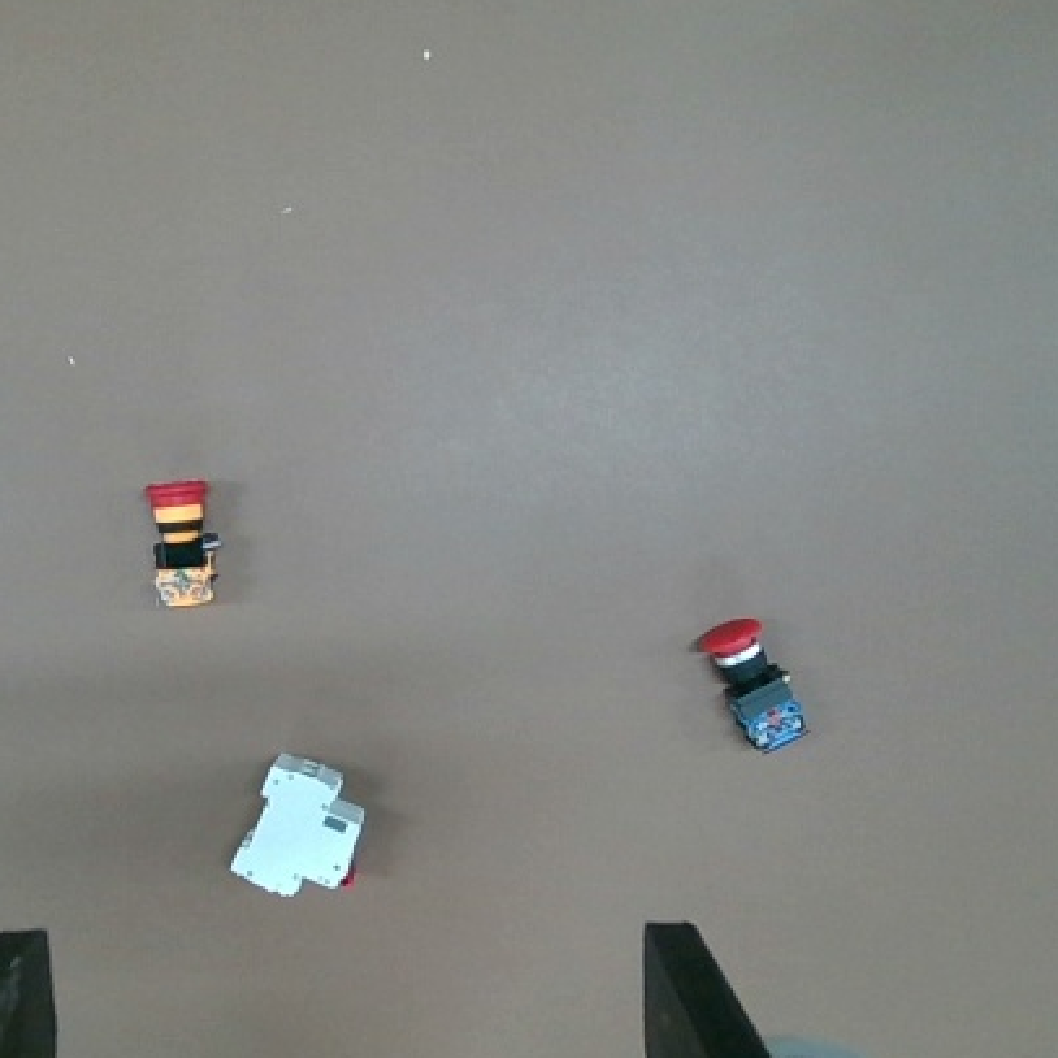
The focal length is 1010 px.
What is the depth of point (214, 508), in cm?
64.5
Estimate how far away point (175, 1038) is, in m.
0.674
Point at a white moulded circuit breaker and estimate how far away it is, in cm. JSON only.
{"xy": [308, 833], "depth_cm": 62.4}
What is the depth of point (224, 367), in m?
0.638
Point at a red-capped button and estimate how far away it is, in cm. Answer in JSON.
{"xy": [734, 638], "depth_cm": 61.1}
